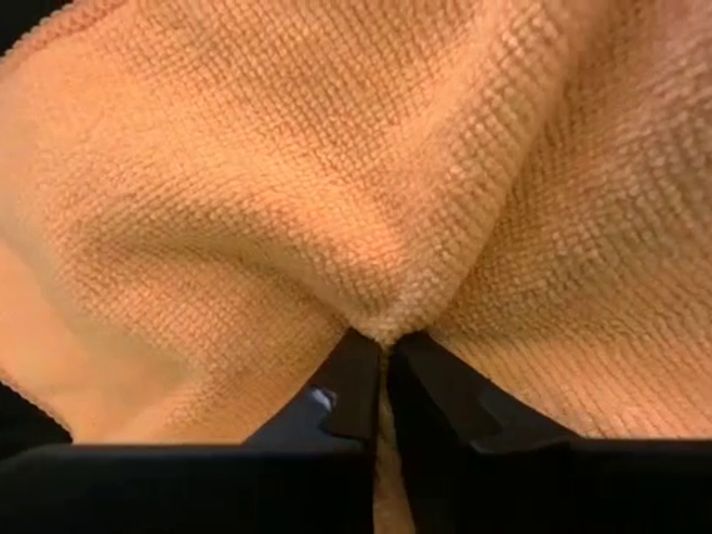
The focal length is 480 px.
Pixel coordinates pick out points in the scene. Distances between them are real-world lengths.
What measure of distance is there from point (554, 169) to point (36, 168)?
0.109 meters

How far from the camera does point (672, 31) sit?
0.255 feet

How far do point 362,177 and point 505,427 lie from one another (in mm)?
56

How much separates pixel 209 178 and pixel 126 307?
39 mm

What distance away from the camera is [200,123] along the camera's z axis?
0.100 m

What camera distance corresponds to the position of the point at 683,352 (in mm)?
98

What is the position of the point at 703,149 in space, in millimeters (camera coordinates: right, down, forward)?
(58, -20, 81)

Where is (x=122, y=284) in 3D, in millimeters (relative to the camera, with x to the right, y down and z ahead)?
(-54, 4, 109)

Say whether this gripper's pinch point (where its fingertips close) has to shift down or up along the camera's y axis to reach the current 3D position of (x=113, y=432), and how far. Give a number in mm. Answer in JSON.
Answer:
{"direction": "down", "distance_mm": 27}

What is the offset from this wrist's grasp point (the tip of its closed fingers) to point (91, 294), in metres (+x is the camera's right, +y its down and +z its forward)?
(-0.070, -0.012, 0.001)

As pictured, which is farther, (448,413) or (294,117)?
(294,117)

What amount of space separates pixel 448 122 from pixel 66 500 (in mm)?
78

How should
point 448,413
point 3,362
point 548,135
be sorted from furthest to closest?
point 3,362, point 548,135, point 448,413

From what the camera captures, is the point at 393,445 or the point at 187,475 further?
the point at 393,445

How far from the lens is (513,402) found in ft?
0.227

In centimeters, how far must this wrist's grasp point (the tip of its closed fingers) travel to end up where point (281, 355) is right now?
2.5

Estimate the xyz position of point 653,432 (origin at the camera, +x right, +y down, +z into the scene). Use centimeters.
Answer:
(6.1, 3.4, 10.1)

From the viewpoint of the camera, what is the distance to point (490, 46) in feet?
0.268

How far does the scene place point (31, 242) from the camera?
0.112m

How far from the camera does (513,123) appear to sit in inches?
3.34

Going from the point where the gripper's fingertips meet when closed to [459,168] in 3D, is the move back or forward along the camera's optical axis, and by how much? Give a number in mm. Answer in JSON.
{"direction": "back", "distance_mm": 22}

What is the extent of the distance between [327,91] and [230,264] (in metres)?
0.042

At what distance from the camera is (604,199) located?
0.289 feet

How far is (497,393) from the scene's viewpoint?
2.85 inches

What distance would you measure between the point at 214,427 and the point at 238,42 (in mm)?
88

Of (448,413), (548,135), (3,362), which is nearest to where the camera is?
(448,413)
